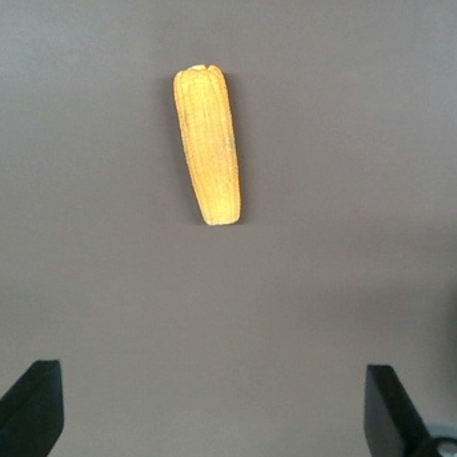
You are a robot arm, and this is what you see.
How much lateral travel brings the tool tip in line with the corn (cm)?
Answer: left: 3.2
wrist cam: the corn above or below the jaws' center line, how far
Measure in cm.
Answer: up: 9.8
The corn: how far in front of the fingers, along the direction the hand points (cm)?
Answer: 32.6
